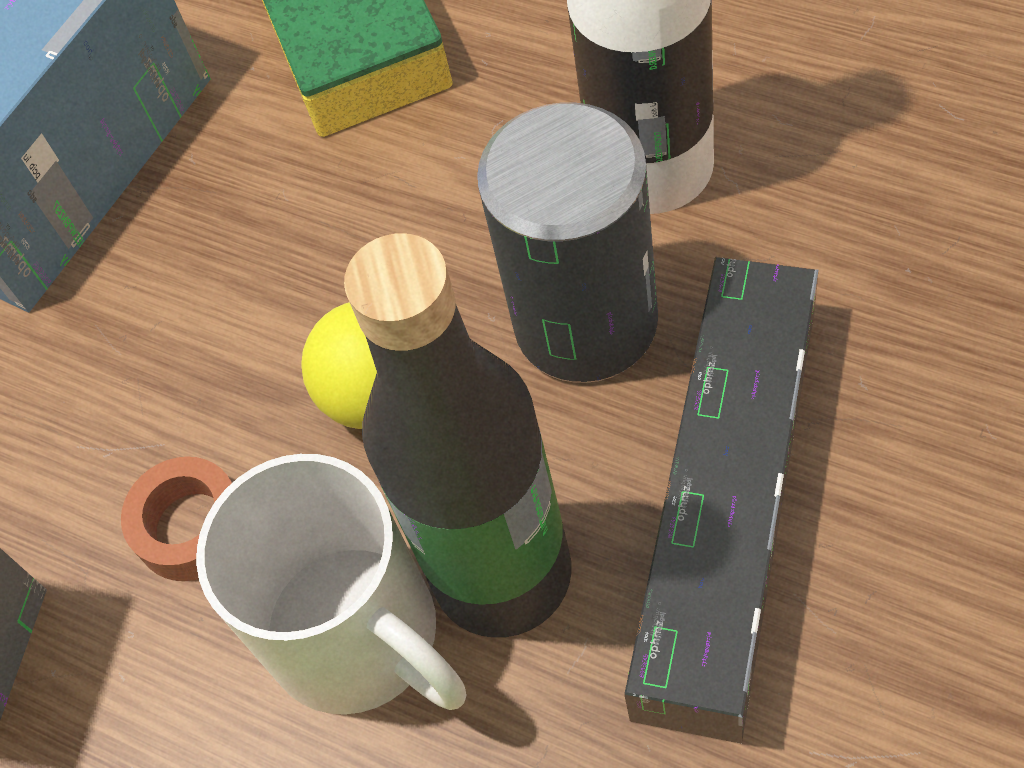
Prompt: What distance separates the mug seen at column 310, row 572 from the camera? (Unit: centimeters)
Response: Depth: 63.9 centimetres.

Prompt: What distance separates the box seen at column 723, row 503 from the camera? (Unit: centimeters)
Response: Depth: 59.4 centimetres.

Prompt: What distance separates the point at column 310, row 620 from the camera? (Unit: centimeters)
Response: Depth: 62.9 centimetres.

Prompt: What distance separates the bottle seen at column 456, row 446 from the camera? (Unit: centimeters)
Response: Depth: 48.3 centimetres.

